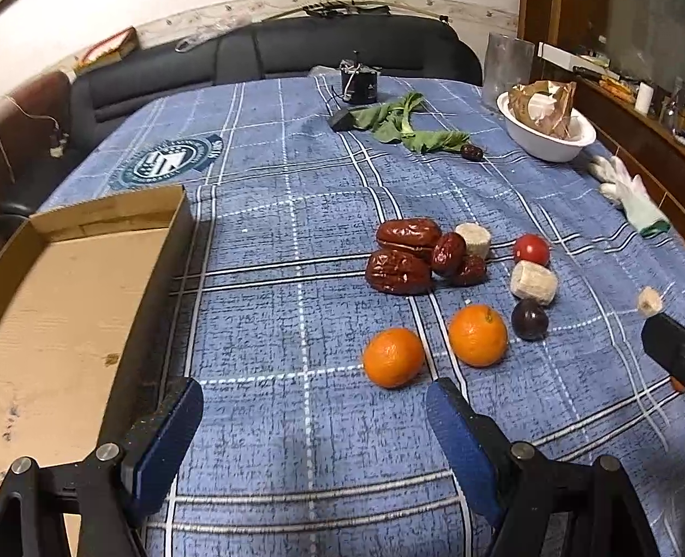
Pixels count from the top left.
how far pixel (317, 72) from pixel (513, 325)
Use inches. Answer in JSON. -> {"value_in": 35.4}
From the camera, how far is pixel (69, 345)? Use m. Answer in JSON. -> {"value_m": 0.176}
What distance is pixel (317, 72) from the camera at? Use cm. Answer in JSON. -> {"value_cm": 82.8}
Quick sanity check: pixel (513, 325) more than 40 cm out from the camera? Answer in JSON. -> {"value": false}
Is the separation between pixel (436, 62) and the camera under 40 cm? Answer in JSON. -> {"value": false}
